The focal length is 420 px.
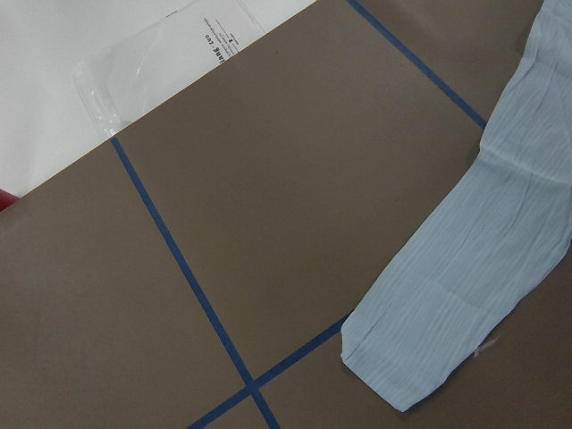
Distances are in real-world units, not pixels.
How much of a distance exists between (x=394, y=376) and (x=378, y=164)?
0.805 feet

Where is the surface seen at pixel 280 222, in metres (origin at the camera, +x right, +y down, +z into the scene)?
(-0.008, 0.007, 0.514)

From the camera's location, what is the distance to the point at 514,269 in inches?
17.63

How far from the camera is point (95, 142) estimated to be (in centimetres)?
73.2

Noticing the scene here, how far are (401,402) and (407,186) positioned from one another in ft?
0.788

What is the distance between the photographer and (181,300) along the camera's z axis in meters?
0.503

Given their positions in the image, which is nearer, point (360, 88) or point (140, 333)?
point (140, 333)

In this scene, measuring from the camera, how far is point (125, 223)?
21.72 inches

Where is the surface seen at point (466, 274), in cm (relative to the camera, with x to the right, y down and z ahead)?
(19.6, 6.3, 45.4)

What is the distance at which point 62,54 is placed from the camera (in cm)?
81.8

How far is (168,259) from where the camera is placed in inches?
20.63

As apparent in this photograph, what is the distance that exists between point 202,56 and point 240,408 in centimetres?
59.2

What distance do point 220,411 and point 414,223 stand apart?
303 millimetres

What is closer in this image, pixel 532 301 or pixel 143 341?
pixel 532 301

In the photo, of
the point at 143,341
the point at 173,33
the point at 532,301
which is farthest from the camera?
the point at 173,33

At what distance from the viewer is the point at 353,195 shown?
509 mm

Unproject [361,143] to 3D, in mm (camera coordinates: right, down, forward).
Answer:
(95, -94, 529)

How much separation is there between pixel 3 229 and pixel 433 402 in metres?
0.597

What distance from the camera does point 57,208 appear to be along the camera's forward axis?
57.9 cm

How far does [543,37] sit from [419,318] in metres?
0.395

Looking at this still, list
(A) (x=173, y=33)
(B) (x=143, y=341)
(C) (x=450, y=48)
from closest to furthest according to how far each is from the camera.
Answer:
(B) (x=143, y=341)
(C) (x=450, y=48)
(A) (x=173, y=33)

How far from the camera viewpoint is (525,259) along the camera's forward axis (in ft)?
1.474
